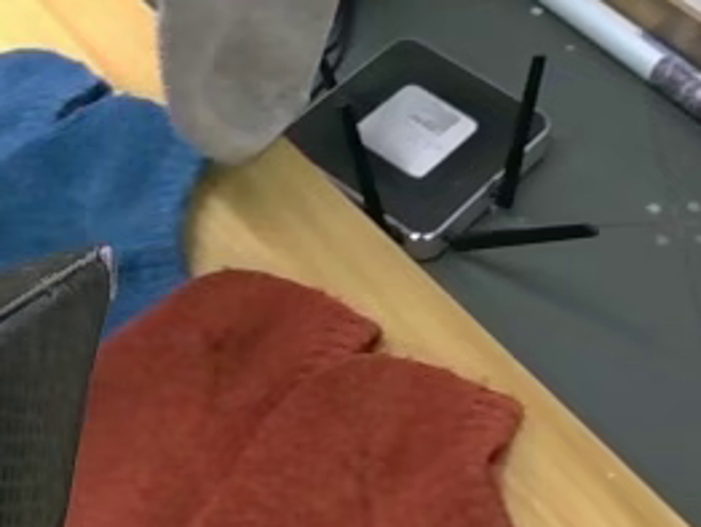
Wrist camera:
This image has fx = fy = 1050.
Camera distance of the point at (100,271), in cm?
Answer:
10.4 centimetres
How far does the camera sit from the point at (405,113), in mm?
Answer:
1218 millimetres
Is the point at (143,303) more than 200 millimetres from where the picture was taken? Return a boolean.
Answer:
true
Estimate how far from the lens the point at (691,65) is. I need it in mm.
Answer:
1241 millimetres
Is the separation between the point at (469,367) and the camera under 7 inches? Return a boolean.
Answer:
false
